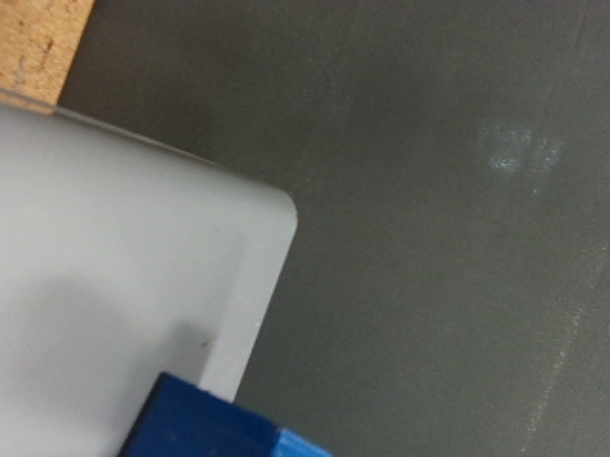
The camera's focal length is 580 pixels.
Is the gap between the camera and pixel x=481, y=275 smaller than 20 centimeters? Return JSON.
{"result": false}

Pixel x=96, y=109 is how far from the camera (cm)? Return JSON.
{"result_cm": 43.9}

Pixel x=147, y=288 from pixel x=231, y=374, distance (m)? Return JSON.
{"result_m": 0.099}

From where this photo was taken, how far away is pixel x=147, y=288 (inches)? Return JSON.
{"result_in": 5.4}

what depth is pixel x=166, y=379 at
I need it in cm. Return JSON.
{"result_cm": 15.9}

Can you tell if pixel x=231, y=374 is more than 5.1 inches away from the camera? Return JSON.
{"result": true}

